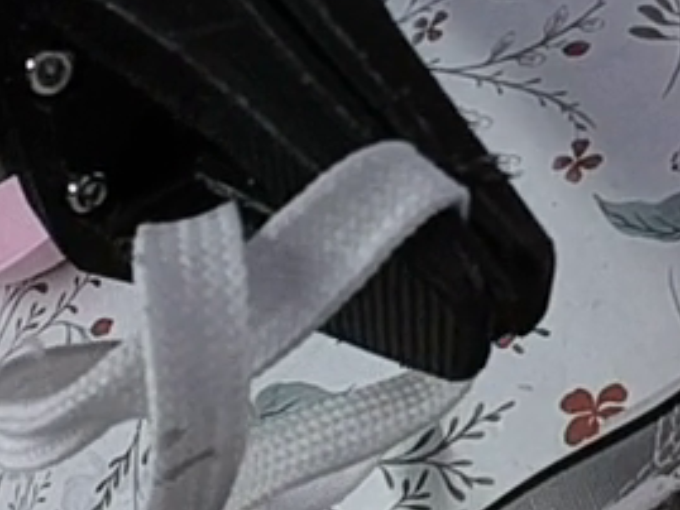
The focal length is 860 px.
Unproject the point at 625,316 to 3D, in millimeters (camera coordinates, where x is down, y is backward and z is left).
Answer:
(15, -183, -62)

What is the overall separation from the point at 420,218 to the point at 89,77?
0.051 meters

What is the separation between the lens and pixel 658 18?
21.5cm

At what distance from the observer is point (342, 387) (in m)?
0.220

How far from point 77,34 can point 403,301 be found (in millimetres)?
44

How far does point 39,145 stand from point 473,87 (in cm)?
15.9

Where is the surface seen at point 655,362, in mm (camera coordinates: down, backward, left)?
(24, -173, -66)

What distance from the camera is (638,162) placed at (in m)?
0.199

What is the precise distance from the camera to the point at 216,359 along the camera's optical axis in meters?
0.069

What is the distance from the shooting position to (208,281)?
0.227ft

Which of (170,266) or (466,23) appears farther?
(466,23)

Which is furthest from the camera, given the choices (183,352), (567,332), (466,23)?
(466,23)

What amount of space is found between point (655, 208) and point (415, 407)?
0.118 m

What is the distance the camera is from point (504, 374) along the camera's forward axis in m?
0.194

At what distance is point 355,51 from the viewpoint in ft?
0.278

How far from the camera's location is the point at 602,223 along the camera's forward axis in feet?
0.646

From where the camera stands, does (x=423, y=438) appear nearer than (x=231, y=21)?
No

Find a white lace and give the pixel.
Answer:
(195, 319)
